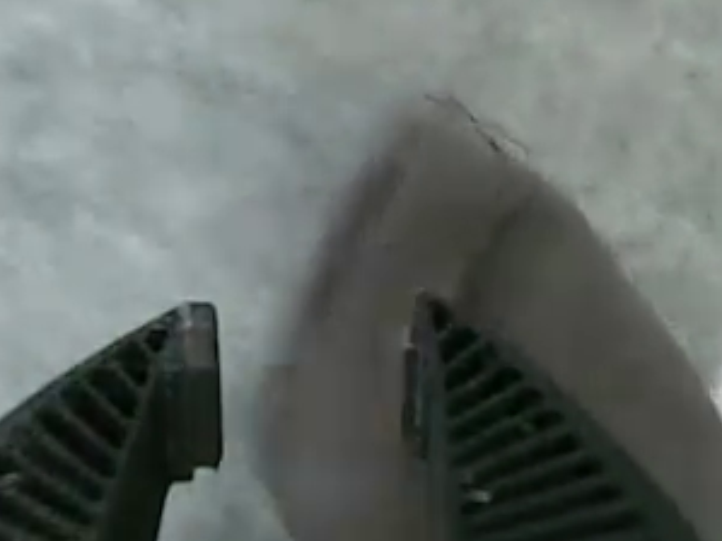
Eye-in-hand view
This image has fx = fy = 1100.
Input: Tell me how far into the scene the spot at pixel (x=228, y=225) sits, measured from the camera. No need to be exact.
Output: 15 centimetres
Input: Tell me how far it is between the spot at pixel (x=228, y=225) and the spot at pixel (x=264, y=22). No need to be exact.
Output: 3 centimetres
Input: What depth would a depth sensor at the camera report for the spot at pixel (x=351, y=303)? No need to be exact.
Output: 16 centimetres
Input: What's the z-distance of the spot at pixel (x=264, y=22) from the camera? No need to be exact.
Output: 15 centimetres
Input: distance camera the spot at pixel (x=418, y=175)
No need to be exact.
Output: 16 centimetres
